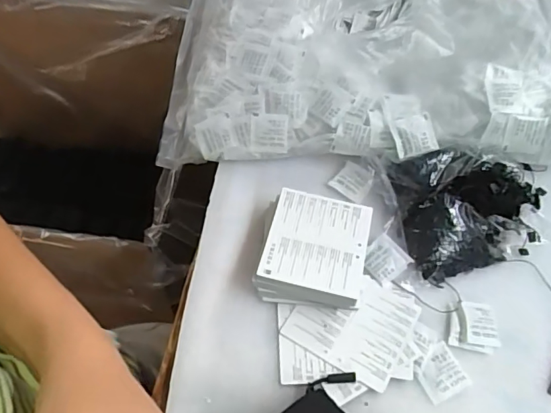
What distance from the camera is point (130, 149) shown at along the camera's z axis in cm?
116.0

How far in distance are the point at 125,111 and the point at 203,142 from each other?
61.5 cm

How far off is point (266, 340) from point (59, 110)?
0.868 m

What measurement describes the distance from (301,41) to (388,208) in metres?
0.212

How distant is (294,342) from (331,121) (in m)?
0.230

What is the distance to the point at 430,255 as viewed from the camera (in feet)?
1.537

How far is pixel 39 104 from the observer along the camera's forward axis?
3.525 feet

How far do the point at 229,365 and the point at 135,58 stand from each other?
0.734 m

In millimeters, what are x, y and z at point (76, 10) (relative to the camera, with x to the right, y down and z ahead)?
(-371, -366, 908)

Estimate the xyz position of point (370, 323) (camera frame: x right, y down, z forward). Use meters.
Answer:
(0.087, 0.107, 0.443)

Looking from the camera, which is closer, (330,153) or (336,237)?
(336,237)

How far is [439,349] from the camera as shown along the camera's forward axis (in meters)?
0.431

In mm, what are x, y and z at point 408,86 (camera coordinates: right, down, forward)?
(146, -132, 534)

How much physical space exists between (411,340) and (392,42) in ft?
1.080

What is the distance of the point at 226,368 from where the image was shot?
16.43 inches

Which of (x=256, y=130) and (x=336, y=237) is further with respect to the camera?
(x=256, y=130)

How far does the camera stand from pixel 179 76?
2.022 ft

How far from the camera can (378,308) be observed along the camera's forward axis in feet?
1.483

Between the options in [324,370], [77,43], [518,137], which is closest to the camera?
[324,370]

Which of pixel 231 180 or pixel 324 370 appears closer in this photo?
pixel 324 370

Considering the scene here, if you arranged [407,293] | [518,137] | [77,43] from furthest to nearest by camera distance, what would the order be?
[77,43], [518,137], [407,293]

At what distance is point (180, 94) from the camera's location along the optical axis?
0.593 metres

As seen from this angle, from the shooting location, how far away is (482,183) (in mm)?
474
